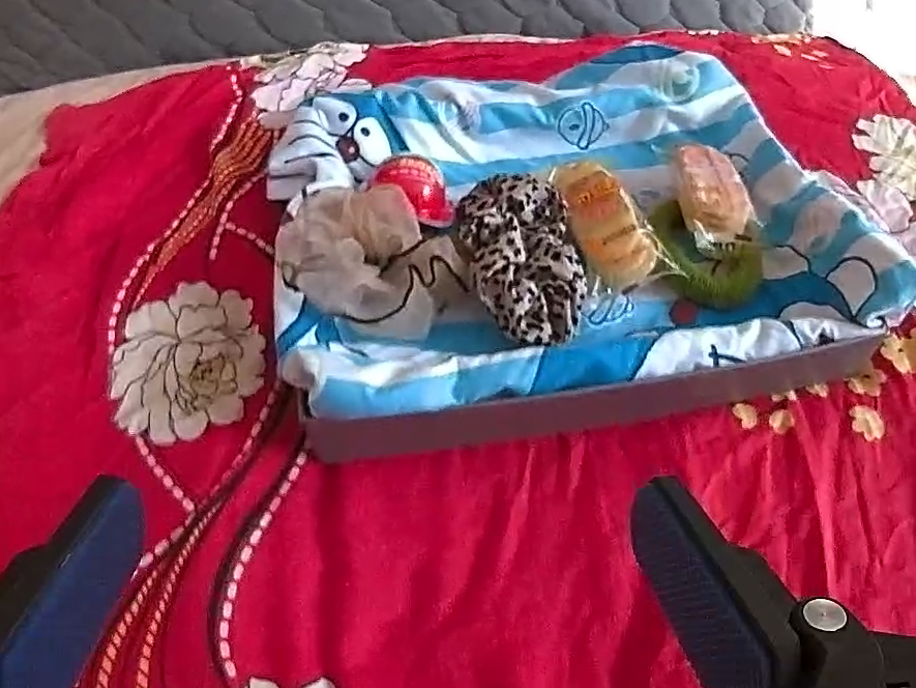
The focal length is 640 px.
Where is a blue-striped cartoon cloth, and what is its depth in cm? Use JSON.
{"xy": [508, 133], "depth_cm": 42.2}
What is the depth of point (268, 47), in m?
0.60
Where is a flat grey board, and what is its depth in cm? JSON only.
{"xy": [570, 412], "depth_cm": 28.1}
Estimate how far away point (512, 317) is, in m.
0.30
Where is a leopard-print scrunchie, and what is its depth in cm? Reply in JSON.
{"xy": [524, 257], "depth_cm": 32.1}
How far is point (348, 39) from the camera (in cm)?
60.0
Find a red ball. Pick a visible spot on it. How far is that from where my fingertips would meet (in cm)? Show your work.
Where the fingertips would meet: pixel (393, 470), depth: about 13.1 cm
Red ball: pixel (412, 184), depth: about 34.1 cm
Ahead = object depth - fingertip depth = 34.1 - 13.1 = 21.0 cm
Right of the fingertips: about 1.0 cm
Down from the fingertips: about -9.8 cm
Straight-line distance = sqrt(ahead^2 + right^2 + down^2) = sqrt(21.0^2 + 1.0^2 + (-9.8)^2) = 23.2 cm
